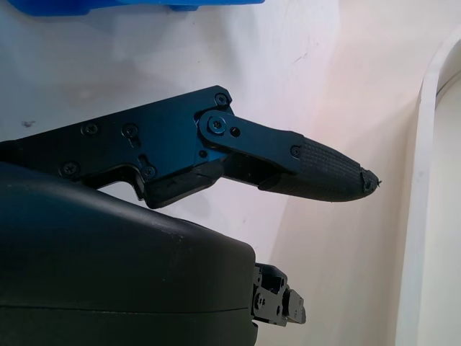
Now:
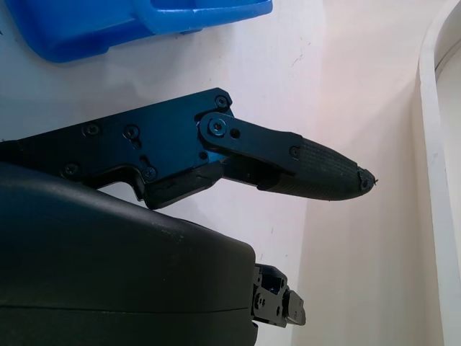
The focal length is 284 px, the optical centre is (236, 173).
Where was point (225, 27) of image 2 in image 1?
[224, 11]
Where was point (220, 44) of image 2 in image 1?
[217, 27]
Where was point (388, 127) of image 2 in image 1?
[383, 141]
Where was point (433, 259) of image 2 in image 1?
[400, 274]
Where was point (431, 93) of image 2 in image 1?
[428, 113]
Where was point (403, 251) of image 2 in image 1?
[375, 263]
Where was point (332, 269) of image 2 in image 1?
[304, 270]
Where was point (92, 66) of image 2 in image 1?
[72, 25]
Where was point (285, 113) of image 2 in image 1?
[278, 108]
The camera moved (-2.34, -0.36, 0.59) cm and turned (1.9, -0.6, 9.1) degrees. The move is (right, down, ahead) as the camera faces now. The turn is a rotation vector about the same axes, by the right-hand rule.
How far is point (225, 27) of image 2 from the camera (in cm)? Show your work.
Match in image 1: (224, 11)
Lens distortion: small
With the camera's turn undone = (224, 11) rotated by (-1.9, 0.6, -9.1) degrees = (203, 27)
Parallax in x = 203 - 225 = -22 px
Pixels from centre = 203 - 236 = -33 px
Depth = (focal length * move right - pixels from centre * move ahead) / parallax = (284 * (-2.34) - (-33) * 0.59) / (-22) = (-664.56 - (-19.47)) / (-22) = -645.09 / (-22) = 29.3 cm
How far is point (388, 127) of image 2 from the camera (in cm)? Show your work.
Match in image 1: (383, 141)
Lens distortion: small
With the camera's turn undone = (383, 141) rotated by (-1.9, 0.6, -9.1) degrees = (380, 127)
Parallax in x = 380 - 388 = -8 px, too small to triangulate
Estimated depth ≈ 89.6 cm
